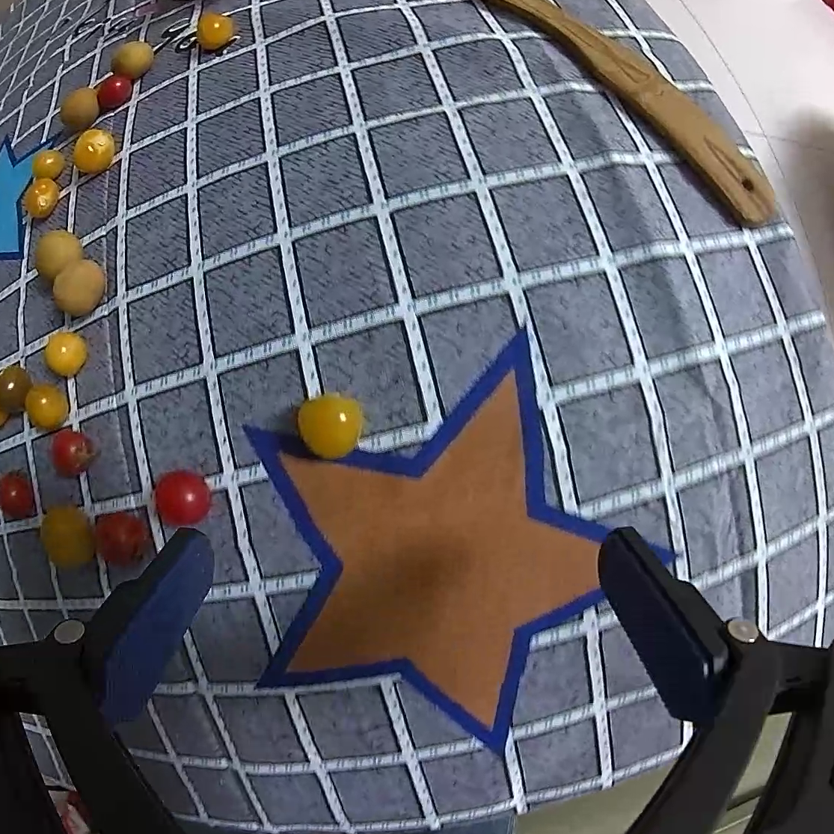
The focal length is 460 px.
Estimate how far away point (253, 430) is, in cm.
18.1
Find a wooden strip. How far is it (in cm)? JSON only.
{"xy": [621, 67], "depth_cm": 17.3}
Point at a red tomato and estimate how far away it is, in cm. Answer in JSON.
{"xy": [180, 493], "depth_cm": 16.7}
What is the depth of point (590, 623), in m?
0.162
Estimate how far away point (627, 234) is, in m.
0.174
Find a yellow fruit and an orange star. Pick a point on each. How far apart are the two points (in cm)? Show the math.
Yellow fruit: at (330, 419), depth ≈ 16.3 cm
Orange star: at (446, 553), depth ≈ 17.0 cm
Gap in the image plane ≈ 6.7 cm
Depth gap = 17.0 − 16.3 = 0.7 cm
Straight-line distance = √(gap in the image plane² + depth gap²) = √(6.7² + 0.7²) = 6.7 cm
